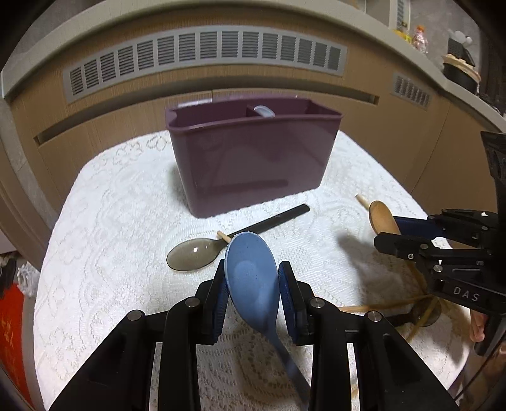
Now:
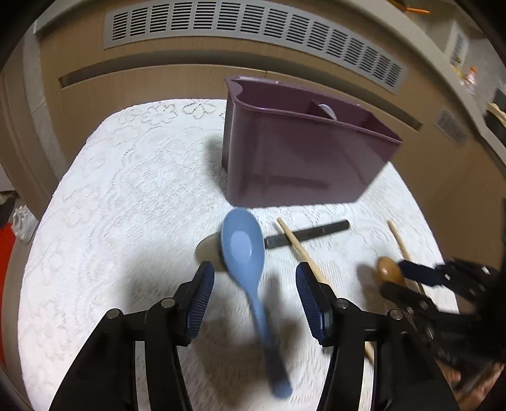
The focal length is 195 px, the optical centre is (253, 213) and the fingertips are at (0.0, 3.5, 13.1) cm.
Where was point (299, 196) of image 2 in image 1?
[258, 195]
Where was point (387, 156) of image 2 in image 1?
[335, 133]
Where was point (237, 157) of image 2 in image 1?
[187, 176]
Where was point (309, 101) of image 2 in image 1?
[245, 107]
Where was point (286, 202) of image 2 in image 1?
[246, 204]
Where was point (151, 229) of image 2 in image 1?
[131, 252]
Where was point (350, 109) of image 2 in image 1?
[289, 103]
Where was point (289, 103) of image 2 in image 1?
[223, 115]
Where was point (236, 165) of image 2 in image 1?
[188, 183]
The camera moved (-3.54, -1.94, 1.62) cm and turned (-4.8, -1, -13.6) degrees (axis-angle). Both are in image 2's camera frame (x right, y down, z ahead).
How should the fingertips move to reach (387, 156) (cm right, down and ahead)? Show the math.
In image 1: (335, 133)
Lens distortion: too large to triangulate
Depth by eye ≈ 16.8 cm
Right of the camera ≈ 14.5 cm
Down from the camera ≈ -6.3 cm
Offset = (right, down, depth) - fingertips = (14.5, -6.3, 16.8) - (0.0, 3.5, 13.1) = (14.5, -9.8, 3.7) cm
Between the fingers? no
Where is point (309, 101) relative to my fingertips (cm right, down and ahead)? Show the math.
In image 1: (245, 107)
Lens distortion: too large to triangulate
Depth by eye ≈ 18.1 cm
Right of the camera ≈ 6.1 cm
Down from the camera ≈ -12.3 cm
Offset = (right, down, depth) - fingertips = (6.1, -12.3, 18.1) - (0.0, 3.5, 13.1) = (6.1, -15.8, 5.0) cm
Between the fingers? no
